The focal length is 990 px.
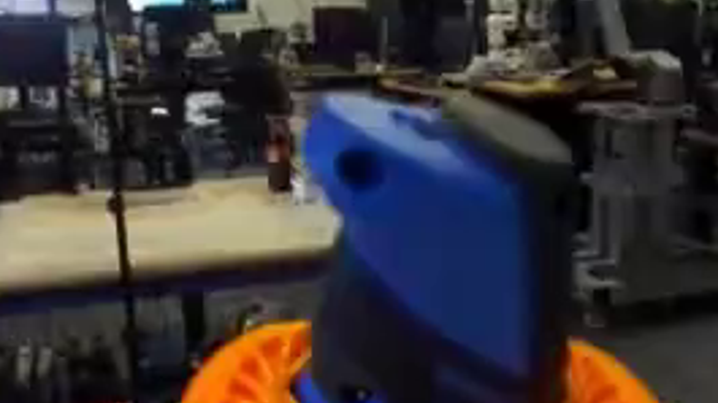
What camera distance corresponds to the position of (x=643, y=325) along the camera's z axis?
3.54 metres

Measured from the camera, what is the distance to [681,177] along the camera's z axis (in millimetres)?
3845

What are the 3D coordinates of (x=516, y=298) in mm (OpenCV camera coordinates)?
(26, 16, 162)

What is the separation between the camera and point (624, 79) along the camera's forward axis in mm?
4116

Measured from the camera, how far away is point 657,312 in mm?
3668

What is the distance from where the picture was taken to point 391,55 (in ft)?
18.01

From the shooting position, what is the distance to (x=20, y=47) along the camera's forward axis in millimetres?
3681

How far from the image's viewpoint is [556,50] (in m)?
4.54

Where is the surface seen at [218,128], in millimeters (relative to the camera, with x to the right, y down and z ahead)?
(-634, -327, 4566)

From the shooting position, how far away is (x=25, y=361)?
2925 millimetres

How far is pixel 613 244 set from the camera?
3673 mm

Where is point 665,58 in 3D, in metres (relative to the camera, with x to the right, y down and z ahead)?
(1.219, -0.570, 3.930)
